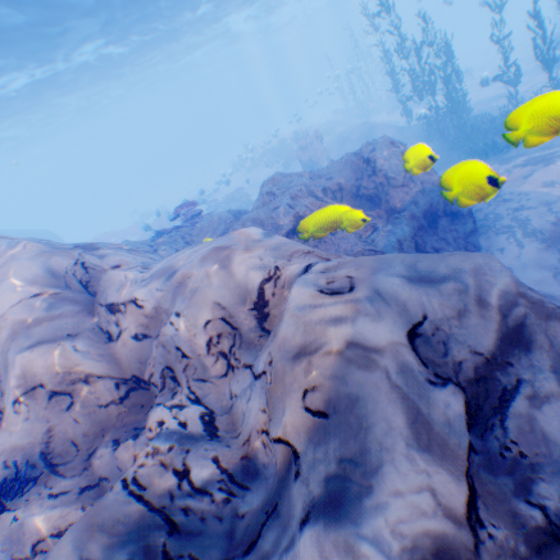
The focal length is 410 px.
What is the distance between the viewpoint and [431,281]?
3.29m

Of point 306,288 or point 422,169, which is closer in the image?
point 306,288

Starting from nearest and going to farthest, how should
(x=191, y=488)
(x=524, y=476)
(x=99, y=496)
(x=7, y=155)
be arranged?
(x=524, y=476) < (x=191, y=488) < (x=99, y=496) < (x=7, y=155)

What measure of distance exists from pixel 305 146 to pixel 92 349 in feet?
64.2

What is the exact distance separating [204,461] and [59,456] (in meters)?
2.71

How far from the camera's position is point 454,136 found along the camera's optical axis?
17.9 meters

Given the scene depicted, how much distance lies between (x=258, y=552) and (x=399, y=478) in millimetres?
1057

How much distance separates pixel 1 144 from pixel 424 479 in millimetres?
54220

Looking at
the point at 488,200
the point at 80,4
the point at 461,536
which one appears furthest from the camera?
the point at 80,4

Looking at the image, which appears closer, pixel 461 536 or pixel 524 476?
pixel 461 536

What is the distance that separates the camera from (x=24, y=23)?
18.4m

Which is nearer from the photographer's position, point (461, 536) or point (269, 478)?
point (461, 536)

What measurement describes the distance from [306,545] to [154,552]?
1041mm

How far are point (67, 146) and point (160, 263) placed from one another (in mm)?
84440

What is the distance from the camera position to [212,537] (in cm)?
309

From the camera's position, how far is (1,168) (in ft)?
213

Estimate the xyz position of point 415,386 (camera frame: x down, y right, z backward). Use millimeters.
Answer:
(725, 947, -2827)

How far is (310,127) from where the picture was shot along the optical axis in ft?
104

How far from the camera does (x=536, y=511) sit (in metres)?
2.64

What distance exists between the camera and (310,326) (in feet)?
10.2

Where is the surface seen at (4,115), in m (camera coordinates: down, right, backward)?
(-13.06, -21.55, -33.33)

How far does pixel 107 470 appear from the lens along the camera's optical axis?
4848mm

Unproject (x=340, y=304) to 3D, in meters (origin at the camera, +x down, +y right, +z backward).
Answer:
(0.18, 0.48, -3.19)
